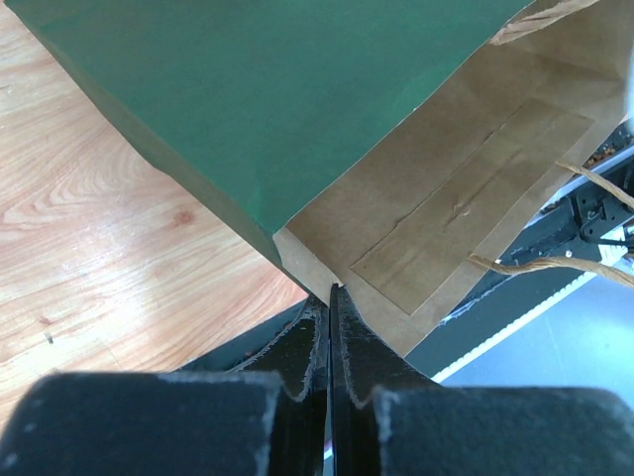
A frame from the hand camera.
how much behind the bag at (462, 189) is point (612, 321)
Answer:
Point (612, 321) sits 13.5 in further back.
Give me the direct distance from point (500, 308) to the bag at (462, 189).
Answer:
Best guess: 12.8 in.
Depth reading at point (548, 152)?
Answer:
Approximately 8.1 in.
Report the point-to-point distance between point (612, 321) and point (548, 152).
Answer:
I'd say 18.5 in.
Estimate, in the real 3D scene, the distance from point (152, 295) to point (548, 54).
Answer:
It's about 13.0 in.
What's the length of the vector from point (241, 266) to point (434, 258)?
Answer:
Looks like 8.8 in.
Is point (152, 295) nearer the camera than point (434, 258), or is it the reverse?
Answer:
Point (434, 258), I think.
